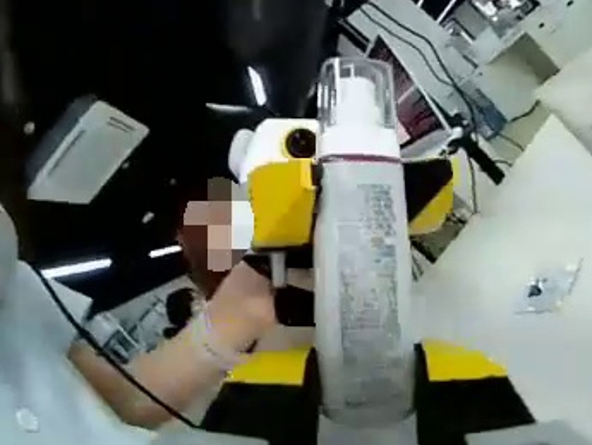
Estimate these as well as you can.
1. At what distance from the camera does point (426, 316) appear?
a. 105 cm b. 48 cm
b. 48 cm
2. what depth is point (371, 91) at
a. 5 cm b. 26 cm c. 2 cm d. 12 cm
d. 12 cm
3. What's the range from the camera to point (278, 16)?
a. 64 cm b. 36 cm
a. 64 cm
4. How much farther away does point (477, 270) sit than point (345, 220)?
a. 34 cm b. 65 cm c. 126 cm d. 244 cm
a. 34 cm
